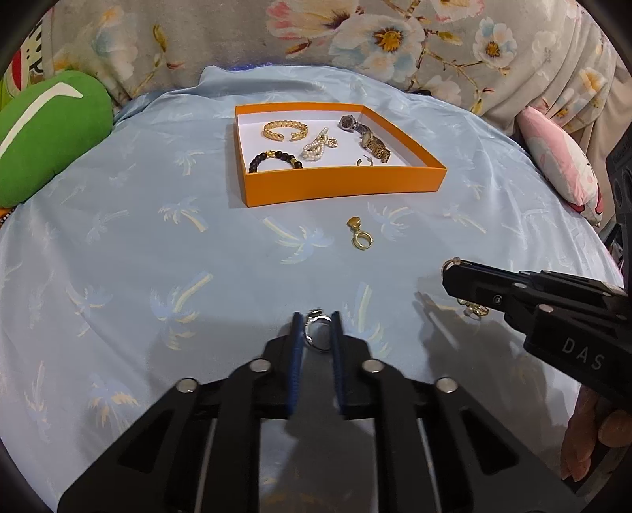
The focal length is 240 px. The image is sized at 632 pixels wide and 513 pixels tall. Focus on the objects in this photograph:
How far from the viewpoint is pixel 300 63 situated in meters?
0.40

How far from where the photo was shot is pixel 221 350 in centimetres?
11.4

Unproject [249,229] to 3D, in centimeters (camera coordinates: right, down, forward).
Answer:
(-4.9, -2.0, 17.2)

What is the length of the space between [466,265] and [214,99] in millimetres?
451

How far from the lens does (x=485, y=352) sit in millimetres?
125

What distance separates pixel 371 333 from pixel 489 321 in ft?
0.32

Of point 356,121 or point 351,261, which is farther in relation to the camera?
point 356,121

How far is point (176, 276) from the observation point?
0.14 metres

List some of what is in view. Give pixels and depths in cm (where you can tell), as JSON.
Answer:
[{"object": "orange box", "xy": [344, 186], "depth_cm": 20.1}, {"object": "black bead bracelet", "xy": [275, 160]}, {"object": "silver ring", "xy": [318, 330]}]

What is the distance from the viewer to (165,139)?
0.25 metres

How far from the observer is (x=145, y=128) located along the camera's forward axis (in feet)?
0.88

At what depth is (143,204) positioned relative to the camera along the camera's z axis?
179 millimetres

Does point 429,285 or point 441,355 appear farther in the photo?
point 429,285

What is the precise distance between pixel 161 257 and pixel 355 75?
0.47m

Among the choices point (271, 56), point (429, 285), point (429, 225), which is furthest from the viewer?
point (271, 56)

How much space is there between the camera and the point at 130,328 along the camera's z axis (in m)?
0.11

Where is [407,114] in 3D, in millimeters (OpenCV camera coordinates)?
(172, -266, 377)

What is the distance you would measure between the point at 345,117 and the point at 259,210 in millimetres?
232
